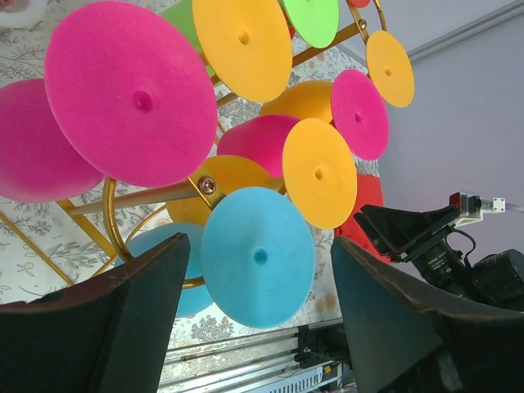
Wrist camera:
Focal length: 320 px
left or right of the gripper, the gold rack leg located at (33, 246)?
left

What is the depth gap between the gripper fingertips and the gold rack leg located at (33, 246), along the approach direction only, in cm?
approximately 11.8 cm

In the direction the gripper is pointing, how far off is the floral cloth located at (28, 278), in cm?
approximately 8.6 cm

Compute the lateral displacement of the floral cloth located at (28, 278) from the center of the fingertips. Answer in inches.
10.8 in left

